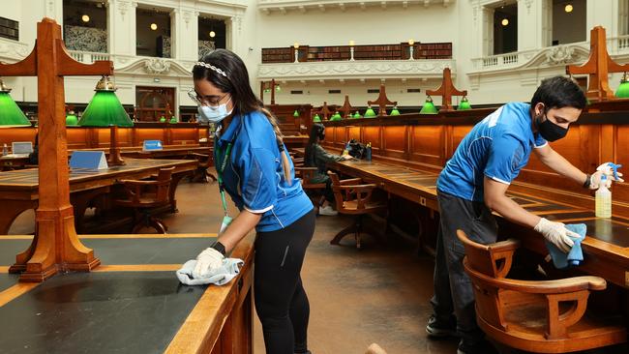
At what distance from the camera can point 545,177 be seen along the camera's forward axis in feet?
10.6

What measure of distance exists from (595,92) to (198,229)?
457 cm

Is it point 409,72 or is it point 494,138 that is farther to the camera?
point 409,72

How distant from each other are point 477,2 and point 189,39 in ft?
38.5

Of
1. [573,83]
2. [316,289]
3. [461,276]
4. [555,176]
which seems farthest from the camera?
[316,289]

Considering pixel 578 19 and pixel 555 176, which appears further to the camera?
pixel 578 19

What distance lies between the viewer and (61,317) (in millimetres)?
1143

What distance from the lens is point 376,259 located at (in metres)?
4.75

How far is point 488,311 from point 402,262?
2722 mm

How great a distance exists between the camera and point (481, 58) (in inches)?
765

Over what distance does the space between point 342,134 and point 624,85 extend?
5254 millimetres

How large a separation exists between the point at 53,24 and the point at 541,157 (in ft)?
6.98

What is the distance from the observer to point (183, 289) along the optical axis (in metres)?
1.33

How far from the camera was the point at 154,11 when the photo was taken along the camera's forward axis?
21.4 m

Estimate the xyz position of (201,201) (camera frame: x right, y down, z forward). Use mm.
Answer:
(-1939, 424, 8508)

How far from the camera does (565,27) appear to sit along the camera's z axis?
20.4 metres

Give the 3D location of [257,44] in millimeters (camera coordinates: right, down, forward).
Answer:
(-2517, -5874, 22000)

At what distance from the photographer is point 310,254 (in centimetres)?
495

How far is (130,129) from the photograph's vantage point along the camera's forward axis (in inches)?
473

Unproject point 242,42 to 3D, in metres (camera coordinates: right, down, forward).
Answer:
(-3.13, -5.87, 21.50)

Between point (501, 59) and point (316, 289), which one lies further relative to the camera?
point (501, 59)

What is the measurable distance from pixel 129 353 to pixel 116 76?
19679mm

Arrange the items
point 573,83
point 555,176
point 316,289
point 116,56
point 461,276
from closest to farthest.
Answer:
point 573,83, point 461,276, point 555,176, point 316,289, point 116,56
